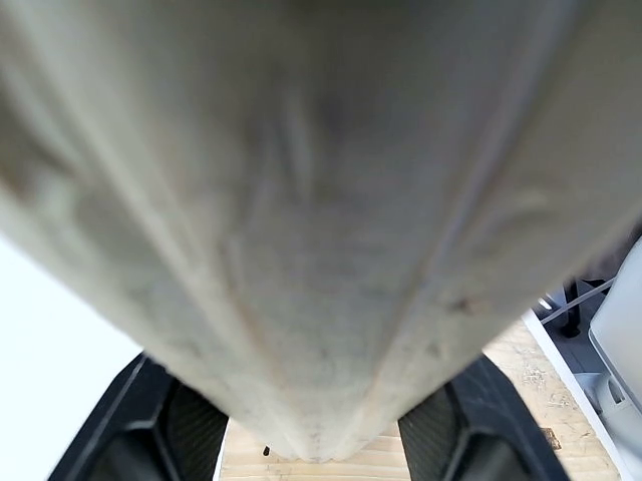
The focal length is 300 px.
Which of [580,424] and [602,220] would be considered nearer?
[602,220]

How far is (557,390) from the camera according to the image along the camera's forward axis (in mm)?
229

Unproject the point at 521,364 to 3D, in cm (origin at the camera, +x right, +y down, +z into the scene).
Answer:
(15.7, 8.0, 24.0)

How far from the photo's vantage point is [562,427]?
0.21 metres

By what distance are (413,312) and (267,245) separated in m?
0.03

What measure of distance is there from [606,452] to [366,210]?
27.9 centimetres

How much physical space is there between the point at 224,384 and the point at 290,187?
44mm

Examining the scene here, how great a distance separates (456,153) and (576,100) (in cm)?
1.5

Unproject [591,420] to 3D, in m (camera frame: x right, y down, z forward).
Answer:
(0.206, 0.121, 0.230)

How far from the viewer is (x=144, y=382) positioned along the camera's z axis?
0.06 meters

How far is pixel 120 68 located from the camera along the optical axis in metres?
0.03

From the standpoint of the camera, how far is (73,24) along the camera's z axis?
0.03 m

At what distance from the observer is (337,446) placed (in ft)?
0.28

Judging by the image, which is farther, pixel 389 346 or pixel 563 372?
pixel 563 372

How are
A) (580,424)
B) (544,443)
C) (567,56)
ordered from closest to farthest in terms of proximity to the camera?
1. (567,56)
2. (544,443)
3. (580,424)

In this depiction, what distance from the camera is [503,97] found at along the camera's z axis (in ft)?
0.12

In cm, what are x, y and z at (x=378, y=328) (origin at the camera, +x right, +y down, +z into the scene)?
(1.0, 1.1, 5.1)

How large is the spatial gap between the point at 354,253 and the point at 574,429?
26.4 cm

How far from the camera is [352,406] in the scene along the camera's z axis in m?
0.07

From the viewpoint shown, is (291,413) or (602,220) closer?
(602,220)

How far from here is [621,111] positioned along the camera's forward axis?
0.04m

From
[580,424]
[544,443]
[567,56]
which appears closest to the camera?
[567,56]
